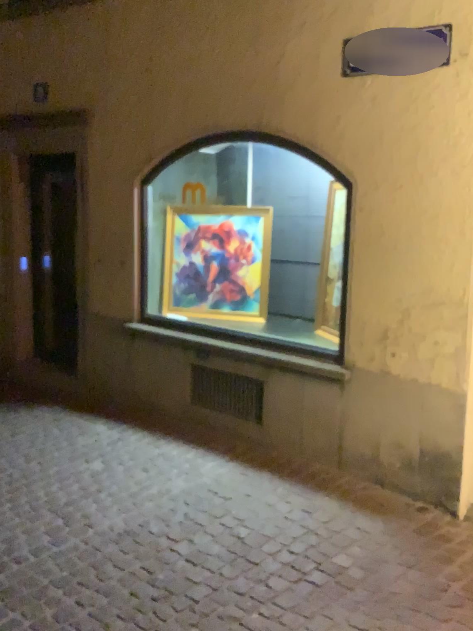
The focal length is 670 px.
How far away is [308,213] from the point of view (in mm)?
4266

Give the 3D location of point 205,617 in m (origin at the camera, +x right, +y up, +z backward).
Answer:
(-0.13, -1.23, -2.82)

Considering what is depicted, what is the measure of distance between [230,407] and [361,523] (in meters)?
1.47

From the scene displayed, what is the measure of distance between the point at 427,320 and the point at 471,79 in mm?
1289

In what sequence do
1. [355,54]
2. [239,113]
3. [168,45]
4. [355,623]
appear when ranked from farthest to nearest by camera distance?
[168,45] → [239,113] → [355,54] → [355,623]

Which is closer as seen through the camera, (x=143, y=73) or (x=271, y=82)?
(x=271, y=82)

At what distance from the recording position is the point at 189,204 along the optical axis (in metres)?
4.89

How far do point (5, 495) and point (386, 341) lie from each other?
93.3 inches

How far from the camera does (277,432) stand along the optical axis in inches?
178

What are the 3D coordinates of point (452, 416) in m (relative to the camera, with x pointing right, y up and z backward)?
(1.18, -0.55, -3.67)

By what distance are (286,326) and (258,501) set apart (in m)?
1.47

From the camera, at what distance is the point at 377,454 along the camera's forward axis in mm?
4043

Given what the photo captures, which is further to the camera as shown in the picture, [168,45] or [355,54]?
[168,45]

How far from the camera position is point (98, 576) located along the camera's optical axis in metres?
3.13

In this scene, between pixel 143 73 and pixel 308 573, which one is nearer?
pixel 308 573

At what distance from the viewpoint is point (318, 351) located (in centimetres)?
426

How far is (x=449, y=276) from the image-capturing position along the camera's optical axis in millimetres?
3611

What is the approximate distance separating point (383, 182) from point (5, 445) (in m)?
3.07

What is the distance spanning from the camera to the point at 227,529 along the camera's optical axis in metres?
3.51

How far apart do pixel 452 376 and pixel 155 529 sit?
1.77 metres

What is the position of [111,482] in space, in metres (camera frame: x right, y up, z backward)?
(-0.75, -1.00, -4.10)

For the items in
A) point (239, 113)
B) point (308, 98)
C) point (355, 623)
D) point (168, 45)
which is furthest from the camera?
point (168, 45)

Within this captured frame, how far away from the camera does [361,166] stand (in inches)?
153
